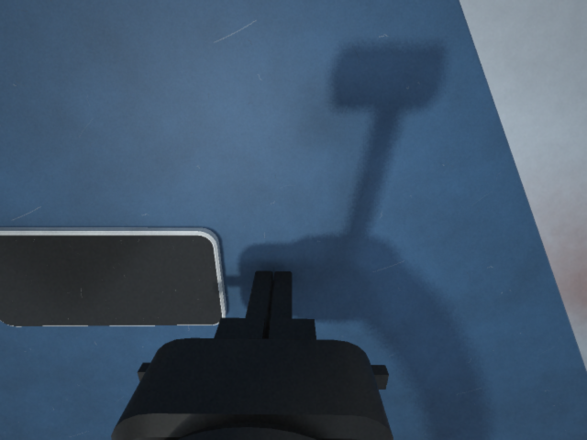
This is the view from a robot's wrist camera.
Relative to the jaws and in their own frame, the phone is 4.2 inches to the left, 0.4 inches up and 0.3 inches back.
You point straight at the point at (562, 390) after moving 10.3 inches to the right and 5.0 inches down.
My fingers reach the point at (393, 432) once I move 4.5 inches to the right, 7.3 inches down and 0.4 inches forward.
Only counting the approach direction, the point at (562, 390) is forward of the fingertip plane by 0.5 inches.
